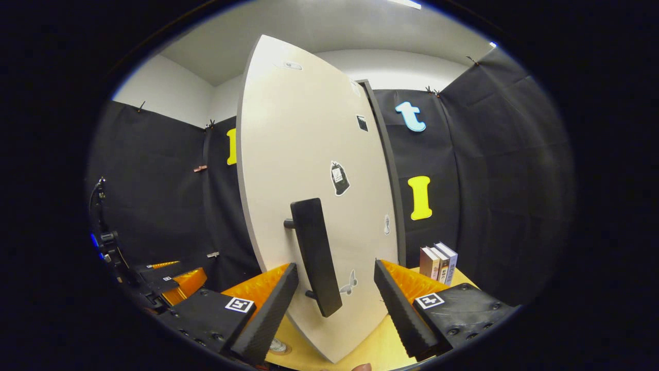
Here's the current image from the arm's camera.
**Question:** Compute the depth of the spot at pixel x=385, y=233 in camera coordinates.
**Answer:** About 31.3cm.

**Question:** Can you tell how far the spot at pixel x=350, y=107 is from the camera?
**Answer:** It's about 28.2cm away.

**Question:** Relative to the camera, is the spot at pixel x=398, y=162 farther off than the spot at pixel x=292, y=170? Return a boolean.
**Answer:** true

